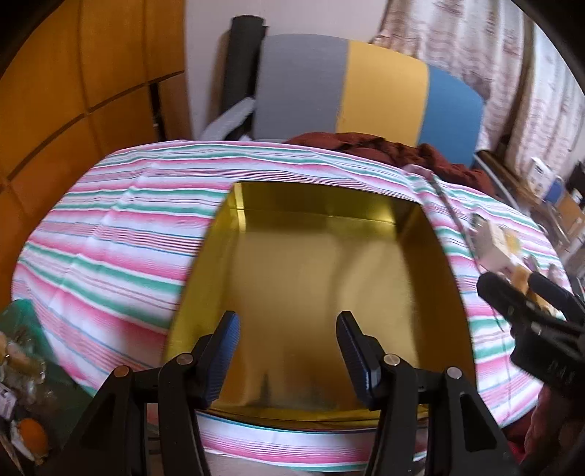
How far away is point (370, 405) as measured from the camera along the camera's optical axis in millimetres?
63

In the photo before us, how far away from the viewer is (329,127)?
86.1cm

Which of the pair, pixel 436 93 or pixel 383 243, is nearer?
pixel 383 243

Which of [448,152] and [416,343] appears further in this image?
[448,152]

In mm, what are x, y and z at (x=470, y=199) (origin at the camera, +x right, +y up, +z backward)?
(488, 149, -437)

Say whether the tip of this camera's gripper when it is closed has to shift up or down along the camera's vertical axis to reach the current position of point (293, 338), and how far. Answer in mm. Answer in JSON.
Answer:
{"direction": "down", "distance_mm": 49}

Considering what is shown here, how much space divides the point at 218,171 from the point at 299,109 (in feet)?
2.197

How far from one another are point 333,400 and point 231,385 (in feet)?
0.317

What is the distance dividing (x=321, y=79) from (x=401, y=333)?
97.4 centimetres

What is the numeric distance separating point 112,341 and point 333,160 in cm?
49.8

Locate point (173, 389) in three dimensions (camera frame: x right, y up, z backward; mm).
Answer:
(-37, -44, -57)

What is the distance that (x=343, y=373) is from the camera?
0.634 feet

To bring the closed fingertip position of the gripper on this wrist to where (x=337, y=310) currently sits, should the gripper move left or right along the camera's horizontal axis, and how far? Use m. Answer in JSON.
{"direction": "right", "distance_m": 0.055}

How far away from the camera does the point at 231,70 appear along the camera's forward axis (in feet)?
2.585

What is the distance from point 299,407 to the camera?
0.171 meters

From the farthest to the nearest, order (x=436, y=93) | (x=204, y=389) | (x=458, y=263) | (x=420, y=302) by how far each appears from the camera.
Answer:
(x=436, y=93), (x=458, y=263), (x=420, y=302), (x=204, y=389)

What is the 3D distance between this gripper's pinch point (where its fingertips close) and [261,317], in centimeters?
10.4

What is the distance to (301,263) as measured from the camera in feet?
0.896

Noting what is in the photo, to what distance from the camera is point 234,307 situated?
232mm

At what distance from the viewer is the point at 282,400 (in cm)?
17.5

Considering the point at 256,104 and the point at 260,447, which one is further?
the point at 256,104

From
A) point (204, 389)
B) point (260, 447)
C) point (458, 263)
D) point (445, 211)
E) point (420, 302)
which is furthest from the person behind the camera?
point (445, 211)

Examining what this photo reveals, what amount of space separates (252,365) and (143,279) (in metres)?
0.173

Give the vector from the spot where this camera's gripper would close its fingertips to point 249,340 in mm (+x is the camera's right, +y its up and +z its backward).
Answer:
(-38, -50, -80)

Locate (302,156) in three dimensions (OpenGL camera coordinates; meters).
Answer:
(0.033, 0.209, -0.442)

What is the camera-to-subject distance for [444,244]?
12.51 inches

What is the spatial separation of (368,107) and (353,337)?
1.007m
